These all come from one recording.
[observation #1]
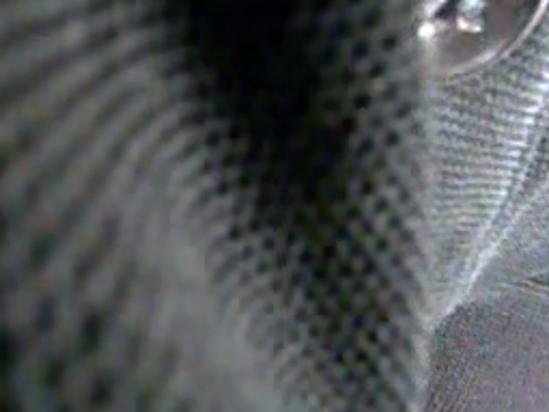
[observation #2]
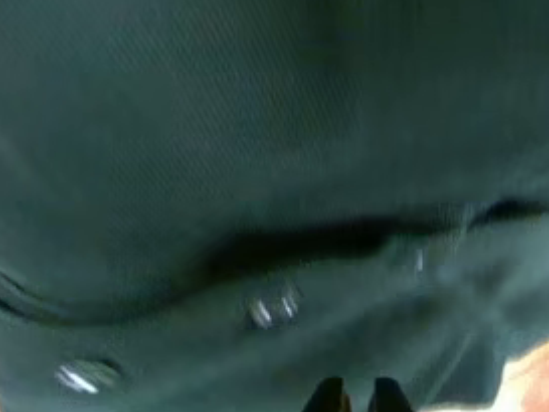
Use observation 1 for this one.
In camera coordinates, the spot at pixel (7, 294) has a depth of 0.048 m.
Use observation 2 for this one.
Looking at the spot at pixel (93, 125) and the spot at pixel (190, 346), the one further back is the spot at pixel (190, 346).
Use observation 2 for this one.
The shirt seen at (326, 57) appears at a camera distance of 0.117 m.
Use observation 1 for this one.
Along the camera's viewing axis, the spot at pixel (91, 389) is 0.052 m out.
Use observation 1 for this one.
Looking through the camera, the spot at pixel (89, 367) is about 0.052 m away.
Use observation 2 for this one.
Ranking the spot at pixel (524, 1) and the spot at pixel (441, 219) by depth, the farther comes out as the spot at pixel (441, 219).
